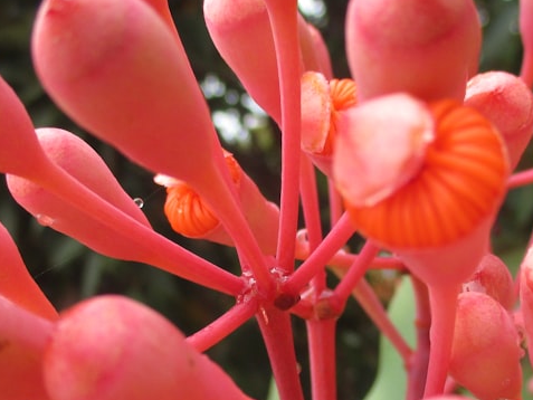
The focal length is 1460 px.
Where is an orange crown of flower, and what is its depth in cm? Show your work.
Pixel: (443, 184)
Opposite edges: (388, 245), (494, 127)
Apparent size = √((494 - 388)² + (245 - 127)²) = 159 px
True size ≈ 1.0 cm
Depth = focal length · true size / apparent size = 1460 · 1.0 / 159 = 9.2 cm
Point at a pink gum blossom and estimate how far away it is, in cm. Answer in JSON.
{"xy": [131, 86], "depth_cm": 10.1}
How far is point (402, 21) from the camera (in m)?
0.096
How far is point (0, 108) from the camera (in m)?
0.109
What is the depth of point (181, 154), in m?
0.109
